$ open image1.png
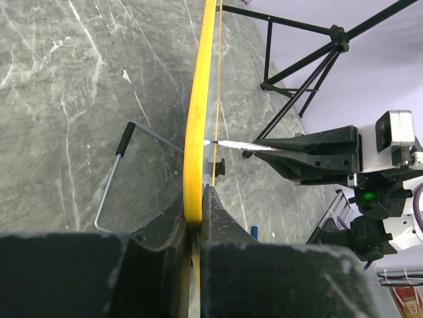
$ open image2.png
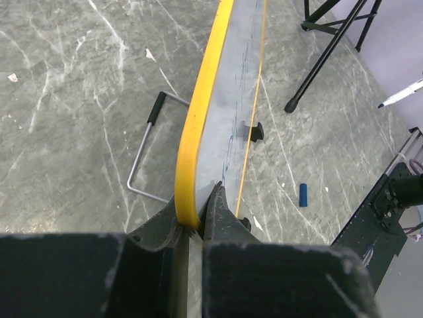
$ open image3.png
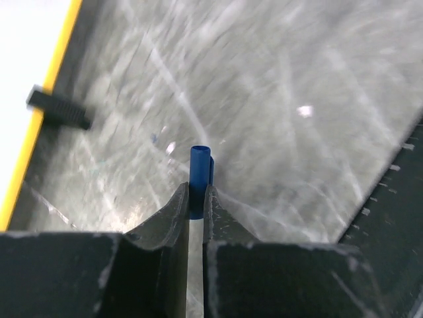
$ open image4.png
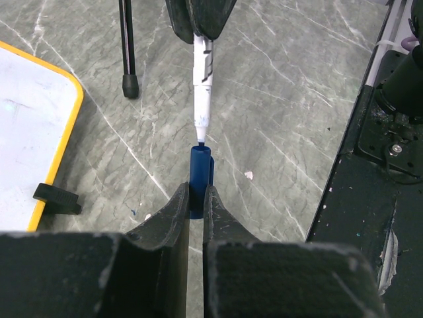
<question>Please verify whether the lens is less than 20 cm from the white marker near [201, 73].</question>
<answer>yes</answer>
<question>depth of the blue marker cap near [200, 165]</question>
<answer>13.9 cm</answer>
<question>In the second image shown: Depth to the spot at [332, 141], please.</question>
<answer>53.4 cm</answer>
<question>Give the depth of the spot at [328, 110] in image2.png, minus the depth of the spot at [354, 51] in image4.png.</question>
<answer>18.6 cm</answer>
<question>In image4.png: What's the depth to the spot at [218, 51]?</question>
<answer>35.9 cm</answer>
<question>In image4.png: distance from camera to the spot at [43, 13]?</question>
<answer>38.4 cm</answer>
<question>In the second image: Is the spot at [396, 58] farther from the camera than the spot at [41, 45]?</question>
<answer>yes</answer>
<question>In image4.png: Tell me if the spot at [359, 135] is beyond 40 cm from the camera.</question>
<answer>no</answer>
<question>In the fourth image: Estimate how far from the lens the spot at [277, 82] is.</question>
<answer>33.4 cm</answer>
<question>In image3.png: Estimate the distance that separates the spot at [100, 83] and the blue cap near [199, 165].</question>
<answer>11.5 cm</answer>
